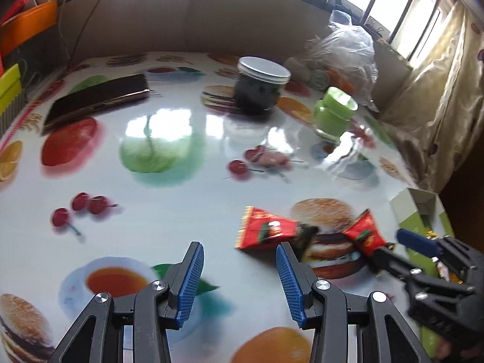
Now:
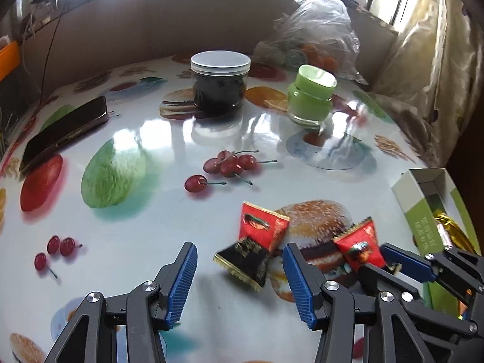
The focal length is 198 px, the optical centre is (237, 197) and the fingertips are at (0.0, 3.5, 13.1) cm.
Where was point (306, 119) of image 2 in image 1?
[326, 133]
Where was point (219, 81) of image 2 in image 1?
[261, 86]
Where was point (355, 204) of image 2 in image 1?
[361, 207]
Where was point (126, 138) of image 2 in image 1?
[168, 116]
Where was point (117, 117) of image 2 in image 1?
[158, 96]
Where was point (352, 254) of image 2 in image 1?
[359, 244]
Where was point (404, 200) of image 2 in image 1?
[400, 213]
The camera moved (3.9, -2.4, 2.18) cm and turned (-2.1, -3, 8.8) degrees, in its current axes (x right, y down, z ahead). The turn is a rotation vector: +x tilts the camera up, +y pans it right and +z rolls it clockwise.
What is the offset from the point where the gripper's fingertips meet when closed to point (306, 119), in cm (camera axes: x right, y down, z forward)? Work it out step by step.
Match in image 1: (326, 133)
Lens distortion: too large to triangulate
Depth by eye ≈ 21.2 cm
Right of the camera ≈ 8.2 cm
Down from the camera ≈ -9.2 cm
From the fingertips = (right, down, depth) - fingertips = (8.2, -9.2, 21.2) - (0.0, 3.5, 13.1) = (8.2, -12.7, 8.1) cm
Between the fingers? no
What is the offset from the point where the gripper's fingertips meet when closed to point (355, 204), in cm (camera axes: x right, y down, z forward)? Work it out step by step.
Match in image 1: (361, 207)
Lens distortion: too large to triangulate
Depth by eye ≈ 16.7 cm
Right of the camera ≈ 11.4 cm
Down from the camera ≈ 0.7 cm
From the fingertips = (right, down, depth) - fingertips = (11.4, 0.7, 16.7) - (0.0, 3.5, 13.1) = (11.4, -2.8, 3.6) cm
Between the fingers? no
